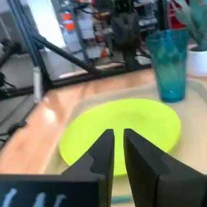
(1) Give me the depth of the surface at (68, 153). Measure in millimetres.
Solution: roughly 332 millimetres
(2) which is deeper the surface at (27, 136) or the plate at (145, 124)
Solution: the surface at (27, 136)
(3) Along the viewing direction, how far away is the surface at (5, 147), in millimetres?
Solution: roughly 432 millimetres
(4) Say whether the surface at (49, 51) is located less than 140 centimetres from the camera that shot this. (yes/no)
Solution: yes
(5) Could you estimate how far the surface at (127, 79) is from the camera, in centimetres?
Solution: roughly 63.3 centimetres
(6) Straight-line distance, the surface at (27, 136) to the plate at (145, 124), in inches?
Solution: roughly 11.3 inches
